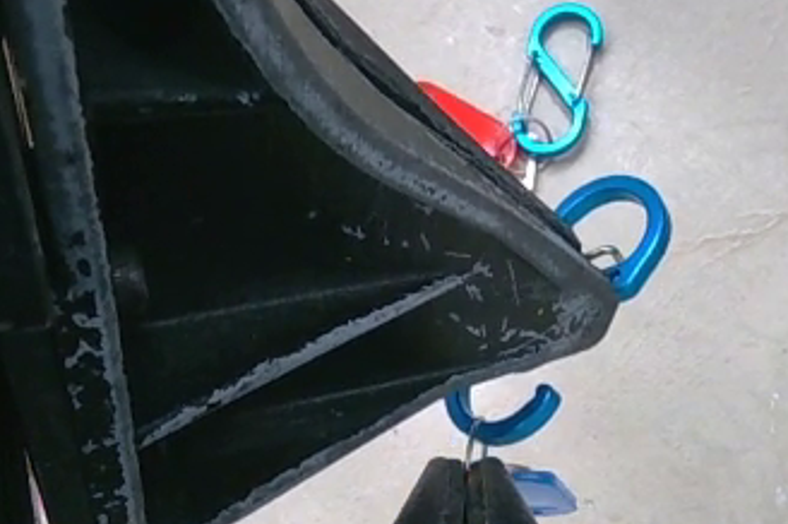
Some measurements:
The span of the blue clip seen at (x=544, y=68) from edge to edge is 19 mm.
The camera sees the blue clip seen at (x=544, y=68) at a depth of 293 mm.
